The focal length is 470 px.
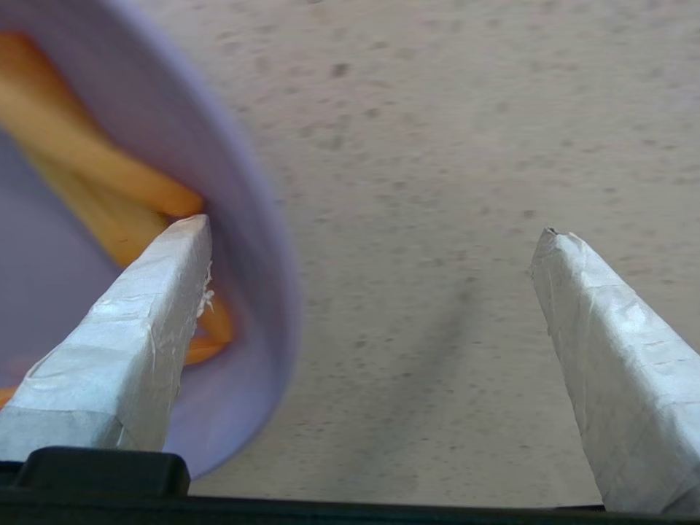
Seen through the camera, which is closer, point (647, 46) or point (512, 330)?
point (647, 46)

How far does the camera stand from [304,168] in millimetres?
127

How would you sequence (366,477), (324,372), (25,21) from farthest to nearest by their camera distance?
(366,477)
(324,372)
(25,21)

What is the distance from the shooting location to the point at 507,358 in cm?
17.6

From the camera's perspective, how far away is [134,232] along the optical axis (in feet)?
0.408

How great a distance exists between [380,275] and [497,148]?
0.167 ft

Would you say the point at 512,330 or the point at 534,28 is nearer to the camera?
the point at 534,28

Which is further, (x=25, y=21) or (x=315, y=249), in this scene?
(x=315, y=249)

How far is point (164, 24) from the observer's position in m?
0.104

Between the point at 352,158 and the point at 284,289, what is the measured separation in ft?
0.154

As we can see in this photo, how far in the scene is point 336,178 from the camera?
5.10 inches

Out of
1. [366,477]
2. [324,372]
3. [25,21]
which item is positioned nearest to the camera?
[25,21]

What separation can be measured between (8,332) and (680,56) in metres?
0.206

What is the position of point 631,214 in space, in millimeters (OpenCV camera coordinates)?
(84, -14, 143)

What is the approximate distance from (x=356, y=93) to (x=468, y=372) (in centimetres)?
11.3

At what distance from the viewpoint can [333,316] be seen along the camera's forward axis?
0.158 meters

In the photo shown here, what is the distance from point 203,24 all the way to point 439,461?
19.5 cm

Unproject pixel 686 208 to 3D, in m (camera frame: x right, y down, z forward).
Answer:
(0.100, -0.016, 0.143)

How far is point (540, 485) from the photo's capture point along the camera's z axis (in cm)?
22.8

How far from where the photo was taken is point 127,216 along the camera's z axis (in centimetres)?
12.3

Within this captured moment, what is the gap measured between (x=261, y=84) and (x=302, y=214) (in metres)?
0.038

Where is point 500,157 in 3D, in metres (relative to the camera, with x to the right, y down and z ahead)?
(0.041, -0.029, 0.130)

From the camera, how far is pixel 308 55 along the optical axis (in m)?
0.111
